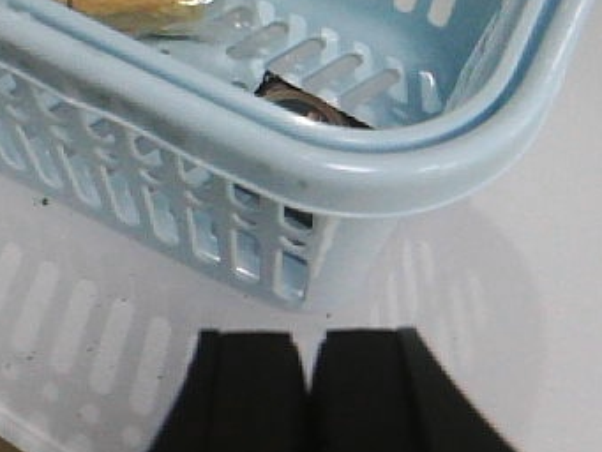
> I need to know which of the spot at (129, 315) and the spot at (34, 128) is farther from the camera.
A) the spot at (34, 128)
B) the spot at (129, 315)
B
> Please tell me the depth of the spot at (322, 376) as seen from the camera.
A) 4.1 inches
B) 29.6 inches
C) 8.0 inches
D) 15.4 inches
A
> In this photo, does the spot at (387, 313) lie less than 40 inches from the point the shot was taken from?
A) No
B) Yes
B
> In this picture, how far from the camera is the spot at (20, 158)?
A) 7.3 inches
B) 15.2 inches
B
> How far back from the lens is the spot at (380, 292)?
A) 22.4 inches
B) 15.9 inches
B
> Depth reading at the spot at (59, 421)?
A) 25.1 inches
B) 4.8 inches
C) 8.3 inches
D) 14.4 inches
D
